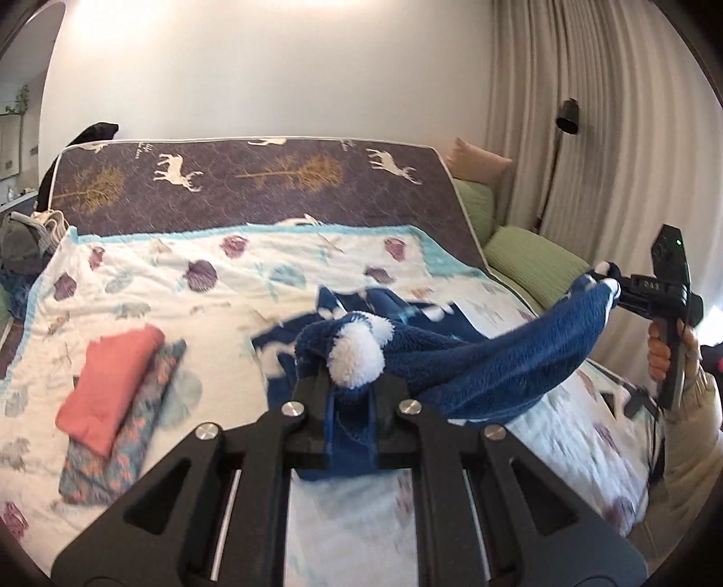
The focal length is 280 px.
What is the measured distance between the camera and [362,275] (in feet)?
2.820

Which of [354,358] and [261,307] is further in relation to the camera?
[261,307]

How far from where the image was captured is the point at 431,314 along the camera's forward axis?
0.523 metres

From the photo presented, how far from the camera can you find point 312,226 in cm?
92.7

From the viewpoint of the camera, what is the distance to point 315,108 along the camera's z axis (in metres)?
1.133

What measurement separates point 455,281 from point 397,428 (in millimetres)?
917

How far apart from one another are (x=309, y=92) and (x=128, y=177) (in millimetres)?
912

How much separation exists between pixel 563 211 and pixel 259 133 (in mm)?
1539

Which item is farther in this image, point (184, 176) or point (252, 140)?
point (252, 140)

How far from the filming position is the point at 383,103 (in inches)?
47.77

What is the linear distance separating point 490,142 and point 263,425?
1939 mm

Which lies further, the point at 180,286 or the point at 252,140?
the point at 252,140

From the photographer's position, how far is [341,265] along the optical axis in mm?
861

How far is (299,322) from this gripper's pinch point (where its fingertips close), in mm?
354

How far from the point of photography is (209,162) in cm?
95.8

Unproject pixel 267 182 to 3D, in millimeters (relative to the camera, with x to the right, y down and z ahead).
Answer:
(-326, -406, 999)

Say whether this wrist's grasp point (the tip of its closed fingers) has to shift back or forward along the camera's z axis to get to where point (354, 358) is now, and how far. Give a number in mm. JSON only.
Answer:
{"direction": "back", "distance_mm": 39}

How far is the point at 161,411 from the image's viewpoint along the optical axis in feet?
1.026

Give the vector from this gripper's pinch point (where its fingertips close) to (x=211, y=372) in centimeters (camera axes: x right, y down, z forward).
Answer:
(-22.1, 10.4, 25.5)

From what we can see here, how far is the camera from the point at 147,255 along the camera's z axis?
704 mm

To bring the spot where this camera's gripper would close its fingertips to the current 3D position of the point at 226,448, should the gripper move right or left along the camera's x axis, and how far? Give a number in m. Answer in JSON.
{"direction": "left", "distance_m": 0.035}

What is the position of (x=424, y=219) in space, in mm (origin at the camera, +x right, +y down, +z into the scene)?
(312, -282, 1130)

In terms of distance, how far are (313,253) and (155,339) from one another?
0.545m

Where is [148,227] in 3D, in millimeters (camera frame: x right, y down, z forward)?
(-729, -209, 786)

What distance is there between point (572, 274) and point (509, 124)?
998 mm

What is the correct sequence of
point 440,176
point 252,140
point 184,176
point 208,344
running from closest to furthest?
point 208,344, point 184,176, point 252,140, point 440,176

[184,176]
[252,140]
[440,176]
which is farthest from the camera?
[440,176]
